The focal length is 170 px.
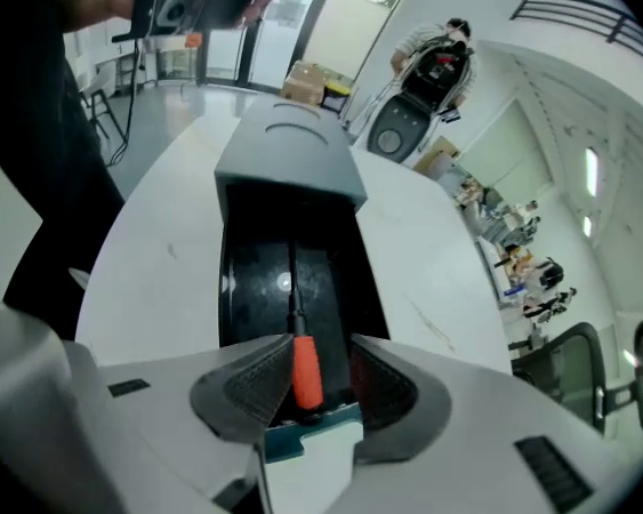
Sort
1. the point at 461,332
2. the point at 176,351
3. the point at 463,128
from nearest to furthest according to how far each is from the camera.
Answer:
1. the point at 176,351
2. the point at 461,332
3. the point at 463,128

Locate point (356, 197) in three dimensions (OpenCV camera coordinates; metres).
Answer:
(0.038, -0.064, 0.176)

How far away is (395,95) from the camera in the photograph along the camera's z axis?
0.721m

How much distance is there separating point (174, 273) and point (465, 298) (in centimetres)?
45.9

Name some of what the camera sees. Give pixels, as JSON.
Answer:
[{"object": "black container", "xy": [252, 283]}, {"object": "screwdriver", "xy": [304, 369]}]

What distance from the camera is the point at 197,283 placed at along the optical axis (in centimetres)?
15.3

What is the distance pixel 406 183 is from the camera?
1.267 feet

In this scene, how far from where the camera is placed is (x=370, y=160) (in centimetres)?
38.0

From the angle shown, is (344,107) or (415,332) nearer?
(415,332)

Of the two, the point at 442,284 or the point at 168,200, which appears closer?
the point at 168,200

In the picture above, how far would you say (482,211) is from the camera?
10.689ft

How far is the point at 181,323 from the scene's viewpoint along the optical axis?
133 mm

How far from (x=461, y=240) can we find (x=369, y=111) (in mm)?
1148

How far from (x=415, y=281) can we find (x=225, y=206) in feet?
0.909

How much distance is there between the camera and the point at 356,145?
3.691ft

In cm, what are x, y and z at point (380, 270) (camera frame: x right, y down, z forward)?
(8.4, 1.9, 23.7)

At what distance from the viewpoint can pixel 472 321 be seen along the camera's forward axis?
25.8cm

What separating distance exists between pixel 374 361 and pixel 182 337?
16.6cm
